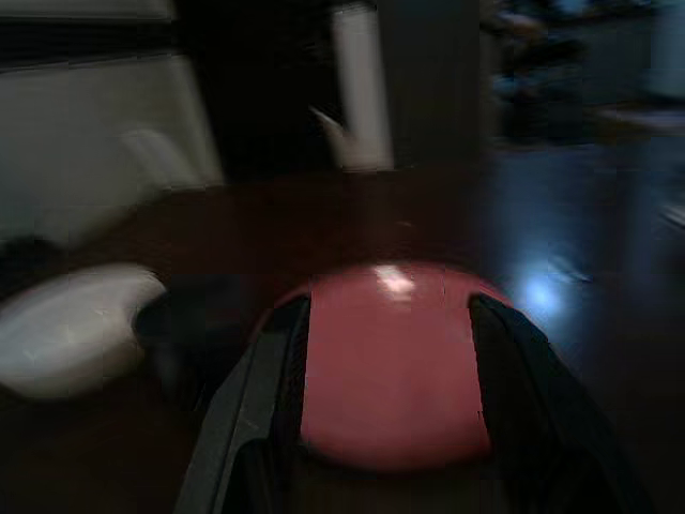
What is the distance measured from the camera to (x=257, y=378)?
0.073 m

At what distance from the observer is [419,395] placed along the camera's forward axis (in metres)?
0.258

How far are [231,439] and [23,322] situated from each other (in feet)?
1.319

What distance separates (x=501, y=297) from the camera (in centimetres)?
33.2

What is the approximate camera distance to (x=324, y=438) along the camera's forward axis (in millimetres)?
240

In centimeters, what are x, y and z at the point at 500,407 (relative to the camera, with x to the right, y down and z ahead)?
(3.1, 3.1, 8.5)

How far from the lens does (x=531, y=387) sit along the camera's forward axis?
0.073 metres

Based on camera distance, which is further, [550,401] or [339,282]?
[339,282]

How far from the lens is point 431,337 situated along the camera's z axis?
11.97 inches

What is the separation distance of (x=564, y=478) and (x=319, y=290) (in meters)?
0.325

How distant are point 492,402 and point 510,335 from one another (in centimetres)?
1.6

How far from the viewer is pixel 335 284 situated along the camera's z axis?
39.0cm

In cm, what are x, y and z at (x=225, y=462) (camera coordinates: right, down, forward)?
(-1.8, 3.2, 6.6)

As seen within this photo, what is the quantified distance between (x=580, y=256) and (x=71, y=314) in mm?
467

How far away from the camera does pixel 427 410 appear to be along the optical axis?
24.7cm

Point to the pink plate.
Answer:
[391, 364]

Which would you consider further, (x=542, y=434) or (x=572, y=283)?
(x=572, y=283)
